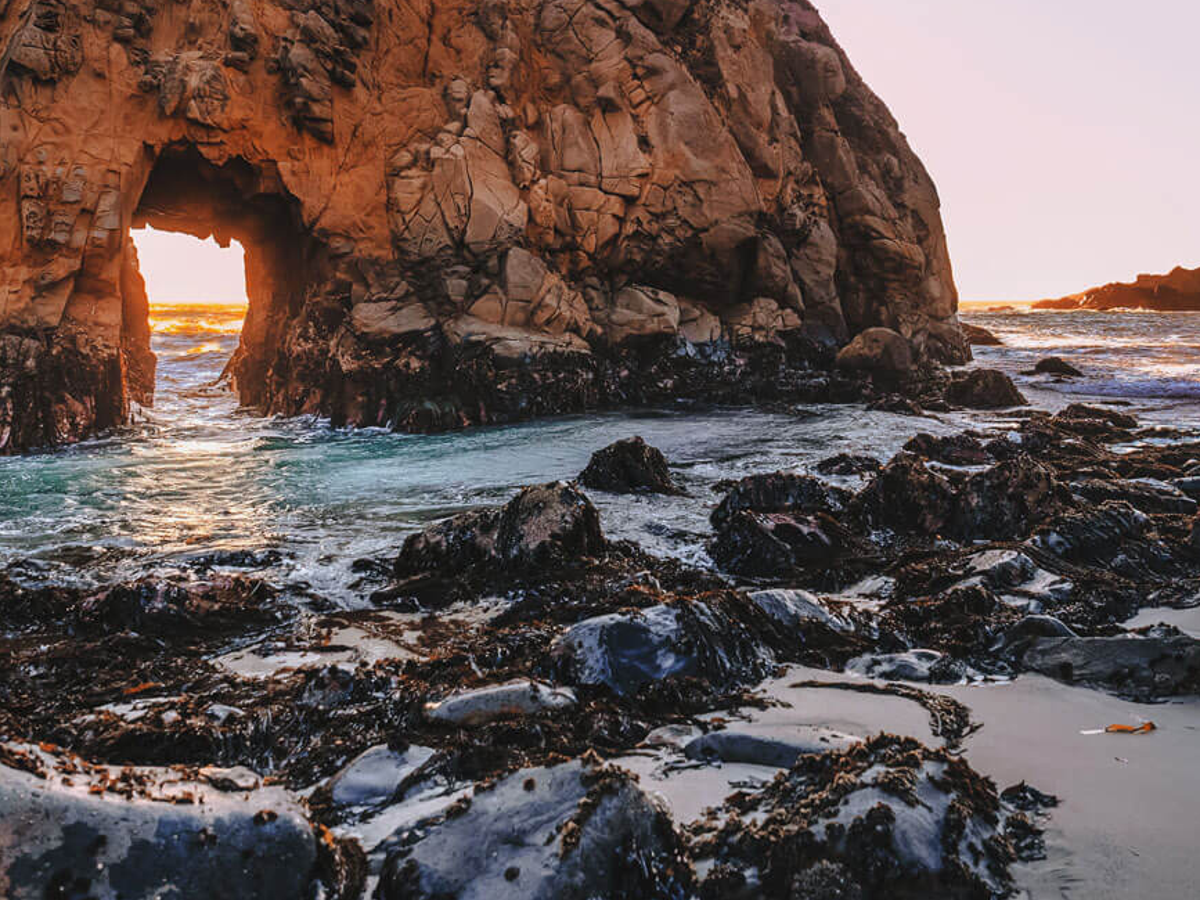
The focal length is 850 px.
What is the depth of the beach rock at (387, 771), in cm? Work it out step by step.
Edges: (333, 803), (433, 749)
Real span: about 37.5 cm
Apparent span = sqrt((433 - 333)^2 + (803 - 749)^2) = 114 px
Distance = focal length * real span / apparent span = 850 * 37.5 / 114 = 279.6 cm
